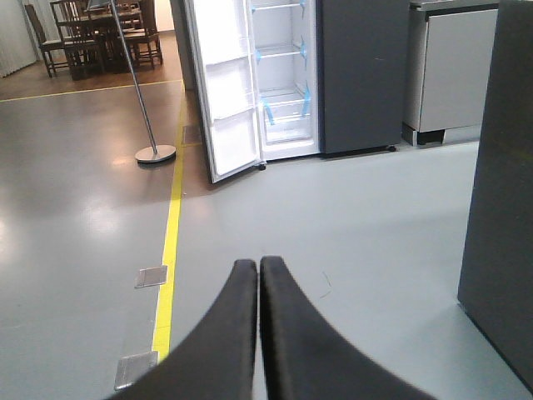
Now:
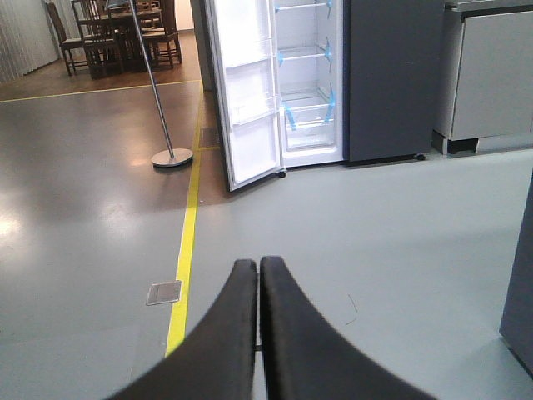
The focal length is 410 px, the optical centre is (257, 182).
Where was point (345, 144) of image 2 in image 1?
[321, 137]
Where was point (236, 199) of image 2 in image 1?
[219, 191]
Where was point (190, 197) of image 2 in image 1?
[174, 191]
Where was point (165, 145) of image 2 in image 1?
[148, 142]
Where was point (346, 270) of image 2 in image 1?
[321, 251]
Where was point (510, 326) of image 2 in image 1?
[466, 292]
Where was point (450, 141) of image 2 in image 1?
[419, 133]
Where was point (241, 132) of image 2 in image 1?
[222, 127]
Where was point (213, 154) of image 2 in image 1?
[195, 150]
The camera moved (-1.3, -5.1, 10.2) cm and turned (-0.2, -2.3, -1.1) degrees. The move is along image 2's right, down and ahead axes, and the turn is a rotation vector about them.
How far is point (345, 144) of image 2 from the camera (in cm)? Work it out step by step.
Match in image 1: (321, 137)
Lens distortion: small
Without the rotation = (321, 137) rotated by (0.2, 2.3, 1.1) degrees = (339, 137)
Disparity in y = 137 - 144 = -7 px, too small to triangulate
Depth ≈ 228.5 cm
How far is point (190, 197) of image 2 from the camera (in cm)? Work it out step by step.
Match in image 1: (174, 191)
Lens distortion: small
Without the rotation = (174, 191) rotated by (0.2, 2.3, 1.1) degrees = (191, 188)
Disparity in y = 188 - 197 = -9 px, too small to triangulate
Depth ≈ 216.4 cm
